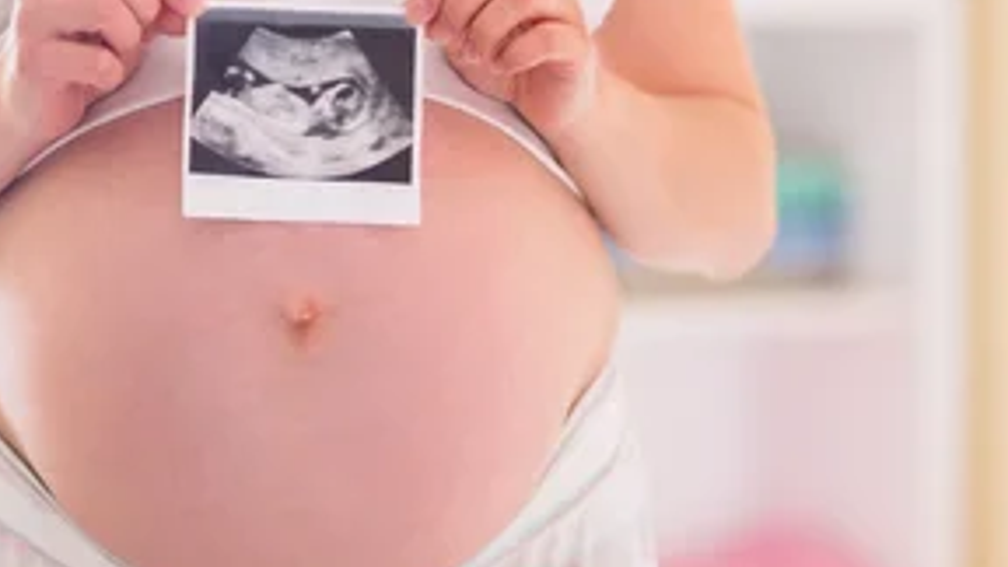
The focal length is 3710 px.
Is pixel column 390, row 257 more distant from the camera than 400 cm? Nope
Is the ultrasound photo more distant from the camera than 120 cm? Yep
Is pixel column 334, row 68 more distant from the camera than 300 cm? Nope
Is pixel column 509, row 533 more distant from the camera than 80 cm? Yep
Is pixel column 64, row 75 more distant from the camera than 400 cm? Nope
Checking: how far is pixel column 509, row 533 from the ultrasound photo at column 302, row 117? 23 cm
